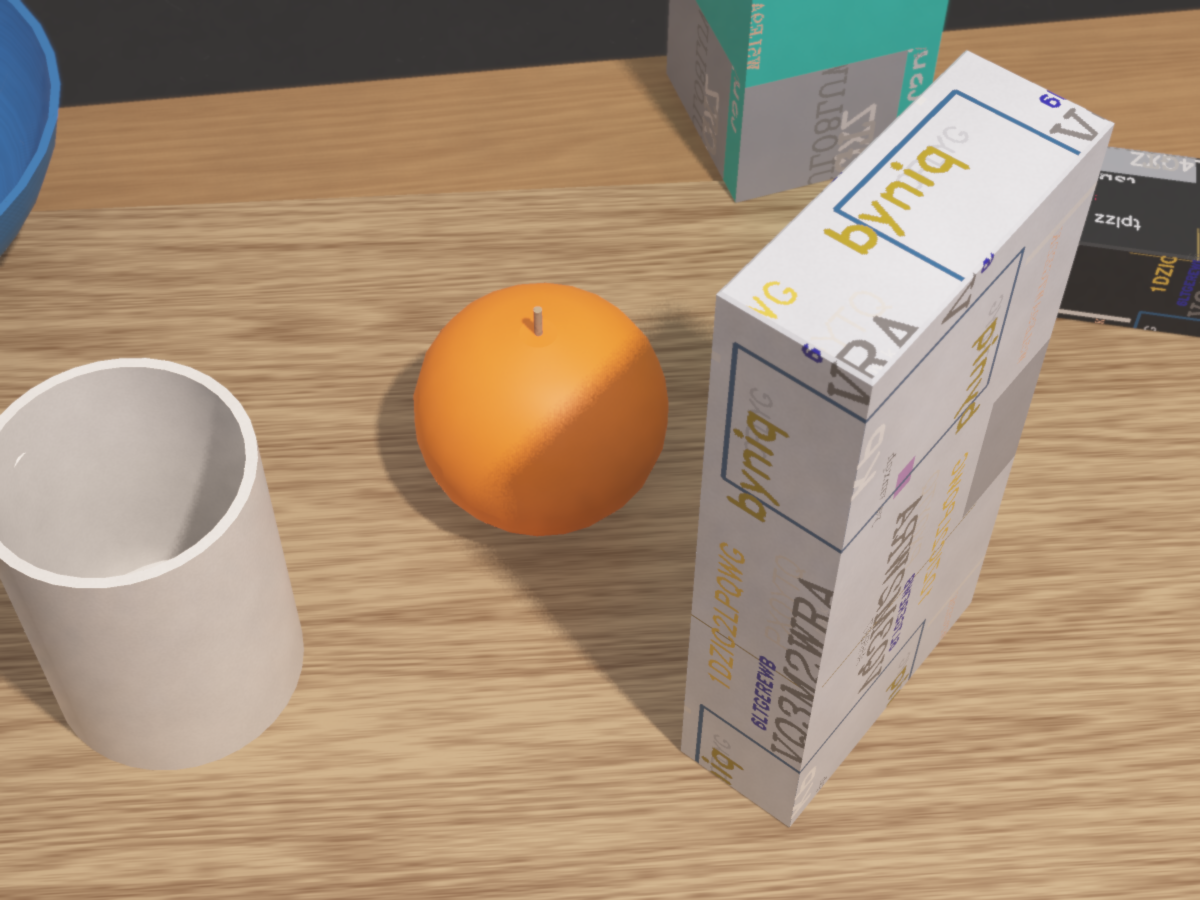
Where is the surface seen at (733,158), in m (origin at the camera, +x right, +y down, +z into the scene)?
(0.047, -0.102, 0.657)

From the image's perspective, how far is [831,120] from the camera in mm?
651

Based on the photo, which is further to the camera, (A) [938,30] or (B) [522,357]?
(A) [938,30]

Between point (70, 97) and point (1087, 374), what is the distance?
1.53 m

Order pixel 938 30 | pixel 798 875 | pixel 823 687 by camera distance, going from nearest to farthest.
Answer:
pixel 823 687 → pixel 798 875 → pixel 938 30

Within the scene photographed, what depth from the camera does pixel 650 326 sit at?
2.081 feet

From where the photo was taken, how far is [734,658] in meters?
0.48

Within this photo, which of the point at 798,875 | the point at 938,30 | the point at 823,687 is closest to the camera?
the point at 823,687

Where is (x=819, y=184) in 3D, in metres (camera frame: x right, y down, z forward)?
(0.079, -0.096, 0.675)

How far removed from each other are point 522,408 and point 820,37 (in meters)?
0.18

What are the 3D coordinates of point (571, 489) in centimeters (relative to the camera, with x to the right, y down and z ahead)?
(-0.8, 1.1, 53.9)

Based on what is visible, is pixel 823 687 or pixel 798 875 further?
pixel 798 875

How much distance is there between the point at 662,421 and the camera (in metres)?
0.56

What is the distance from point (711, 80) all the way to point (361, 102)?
5.36 inches

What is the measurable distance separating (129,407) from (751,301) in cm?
20.9

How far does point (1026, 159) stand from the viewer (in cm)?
40.3

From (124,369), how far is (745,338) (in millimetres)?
195

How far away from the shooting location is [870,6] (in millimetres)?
615

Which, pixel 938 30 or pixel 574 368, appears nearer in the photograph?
pixel 574 368

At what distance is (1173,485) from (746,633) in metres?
0.20

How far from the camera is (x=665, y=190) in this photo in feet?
2.21

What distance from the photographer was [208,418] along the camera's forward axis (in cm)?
50.9

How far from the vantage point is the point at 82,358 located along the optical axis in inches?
24.61
